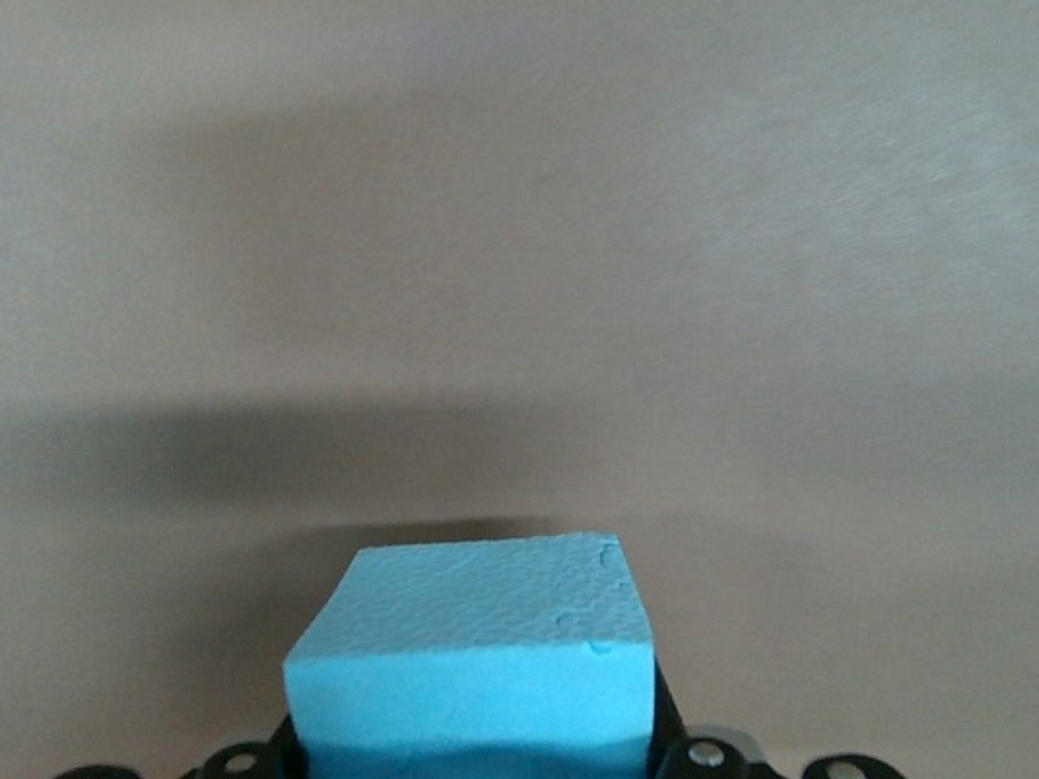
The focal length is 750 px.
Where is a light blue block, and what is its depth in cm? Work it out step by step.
Location: (470, 682)
Endpoints: (290, 701), (653, 701)
Apparent size = 653 − 290 = 363 px
True size ≈ 5.7 cm
Distance from the camera = focal length × true size / apparent size = 750 × 5.7 / 363 = 11.8 cm
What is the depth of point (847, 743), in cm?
22.7
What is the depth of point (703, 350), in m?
0.215
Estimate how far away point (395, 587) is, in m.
0.146
